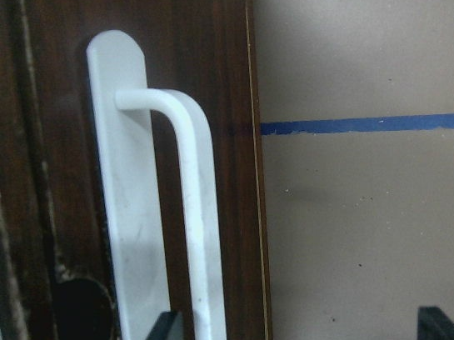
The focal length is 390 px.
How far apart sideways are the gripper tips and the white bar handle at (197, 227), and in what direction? 1.4 inches to the left
